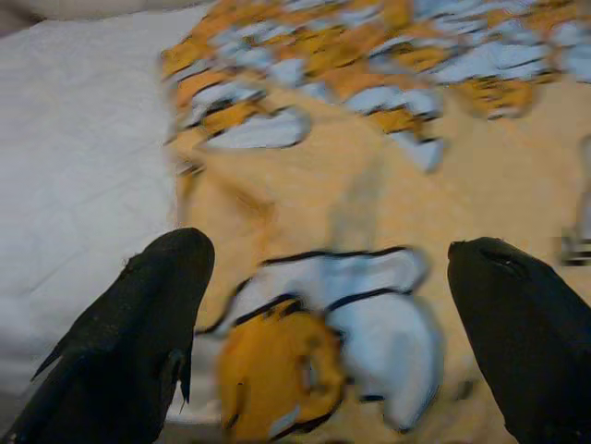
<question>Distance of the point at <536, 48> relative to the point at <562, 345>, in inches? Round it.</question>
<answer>approximately 28 in</answer>
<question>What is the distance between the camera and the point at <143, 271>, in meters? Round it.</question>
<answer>approximately 0.08 m</answer>
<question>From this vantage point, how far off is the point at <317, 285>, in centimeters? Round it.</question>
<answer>approximately 31 cm</answer>
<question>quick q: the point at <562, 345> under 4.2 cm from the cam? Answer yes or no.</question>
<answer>no</answer>
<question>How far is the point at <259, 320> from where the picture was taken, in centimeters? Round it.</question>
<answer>approximately 31 cm</answer>
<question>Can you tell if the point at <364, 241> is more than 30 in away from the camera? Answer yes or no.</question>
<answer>no</answer>
